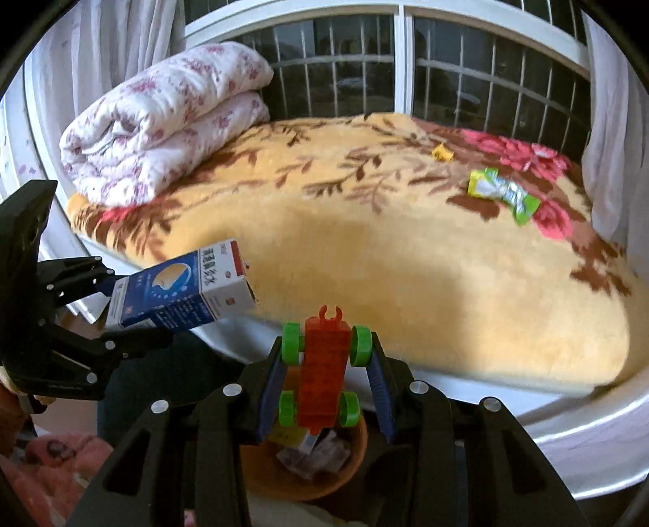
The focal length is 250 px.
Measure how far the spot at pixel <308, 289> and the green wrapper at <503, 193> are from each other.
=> Roughly 35.6 centimeters
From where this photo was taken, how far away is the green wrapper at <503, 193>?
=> Roughly 31.7 centimeters
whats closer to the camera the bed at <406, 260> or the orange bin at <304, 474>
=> The bed
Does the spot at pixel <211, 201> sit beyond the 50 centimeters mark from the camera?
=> No
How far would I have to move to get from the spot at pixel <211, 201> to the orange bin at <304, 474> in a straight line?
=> Roughly 55.7 centimeters
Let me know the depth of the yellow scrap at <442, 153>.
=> Roughly 44.5 centimeters
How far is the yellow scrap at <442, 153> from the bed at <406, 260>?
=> Roughly 37.3 centimeters
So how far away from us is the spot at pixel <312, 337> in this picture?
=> Roughly 11.5 centimeters
